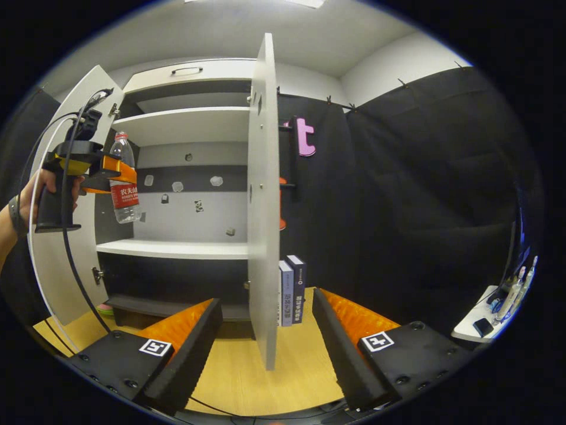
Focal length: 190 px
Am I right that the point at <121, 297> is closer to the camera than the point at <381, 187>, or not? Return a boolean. true
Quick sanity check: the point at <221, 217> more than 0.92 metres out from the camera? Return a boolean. false
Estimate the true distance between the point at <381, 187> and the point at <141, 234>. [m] 1.230
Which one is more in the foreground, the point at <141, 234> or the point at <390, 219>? point at <141, 234>
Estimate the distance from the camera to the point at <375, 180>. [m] 0.992
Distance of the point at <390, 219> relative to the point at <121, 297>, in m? 1.279
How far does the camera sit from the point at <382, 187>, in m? 0.950
